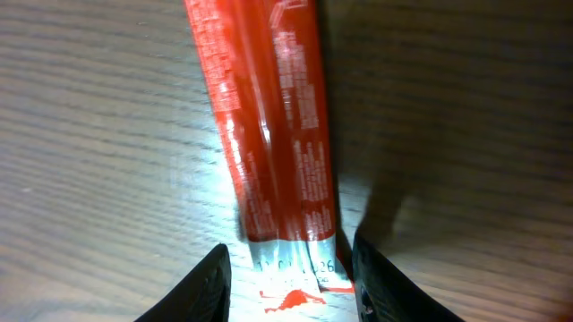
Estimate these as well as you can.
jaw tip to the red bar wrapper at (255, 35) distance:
70 millimeters
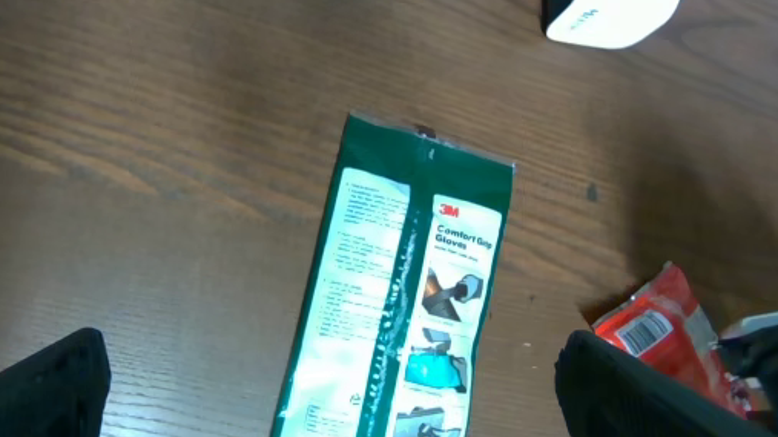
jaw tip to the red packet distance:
396 millimeters
